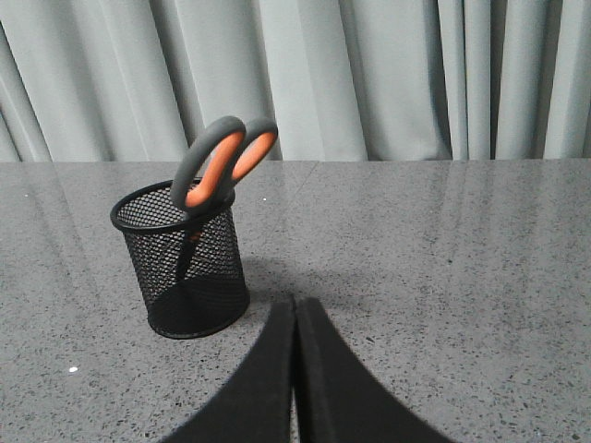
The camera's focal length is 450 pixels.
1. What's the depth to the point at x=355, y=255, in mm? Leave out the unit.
419
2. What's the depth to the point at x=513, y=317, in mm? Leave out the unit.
322
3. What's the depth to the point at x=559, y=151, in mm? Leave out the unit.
593
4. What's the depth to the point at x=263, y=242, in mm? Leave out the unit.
463
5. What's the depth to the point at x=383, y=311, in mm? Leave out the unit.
342
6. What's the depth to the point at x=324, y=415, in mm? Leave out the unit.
66
